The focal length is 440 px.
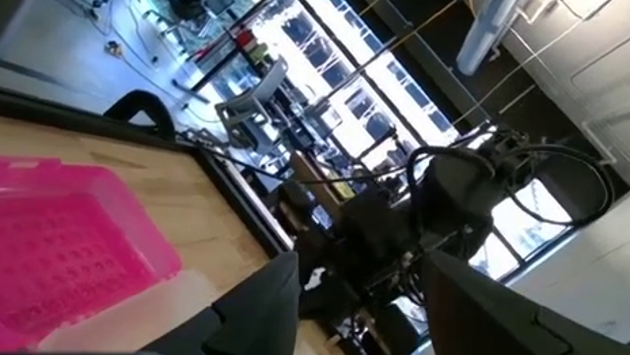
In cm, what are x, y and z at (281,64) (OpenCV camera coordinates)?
(-27.3, -92.8, 368.4)

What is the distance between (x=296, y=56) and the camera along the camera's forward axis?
14.124 ft

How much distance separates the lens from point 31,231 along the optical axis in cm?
34.7

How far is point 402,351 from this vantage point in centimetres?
34.4

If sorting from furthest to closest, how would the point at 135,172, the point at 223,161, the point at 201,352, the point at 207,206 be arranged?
the point at 223,161
the point at 207,206
the point at 135,172
the point at 201,352

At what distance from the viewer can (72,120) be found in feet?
1.660

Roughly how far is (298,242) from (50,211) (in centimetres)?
21.5

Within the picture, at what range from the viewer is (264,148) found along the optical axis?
363.9 centimetres

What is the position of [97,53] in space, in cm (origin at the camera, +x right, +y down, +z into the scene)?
(-168.7, -95.5, 346.3)

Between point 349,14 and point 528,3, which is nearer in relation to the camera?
point 528,3

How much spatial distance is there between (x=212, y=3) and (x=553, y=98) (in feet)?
11.043

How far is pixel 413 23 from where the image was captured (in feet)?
13.380

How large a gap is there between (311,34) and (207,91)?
3.865 feet

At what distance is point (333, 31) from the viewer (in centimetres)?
424.2

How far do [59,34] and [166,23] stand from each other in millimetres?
1647

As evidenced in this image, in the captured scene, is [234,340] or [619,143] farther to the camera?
[619,143]

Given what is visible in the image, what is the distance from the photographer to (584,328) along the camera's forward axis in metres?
0.065

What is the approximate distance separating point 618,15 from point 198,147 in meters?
2.951

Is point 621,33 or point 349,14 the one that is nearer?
point 621,33

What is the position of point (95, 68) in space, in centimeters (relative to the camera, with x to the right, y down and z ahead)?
(-158.9, -78.5, 323.8)

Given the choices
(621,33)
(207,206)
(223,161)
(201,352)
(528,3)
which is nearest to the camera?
(201,352)

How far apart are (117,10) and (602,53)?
161.12 inches

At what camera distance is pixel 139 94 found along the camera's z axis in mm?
711
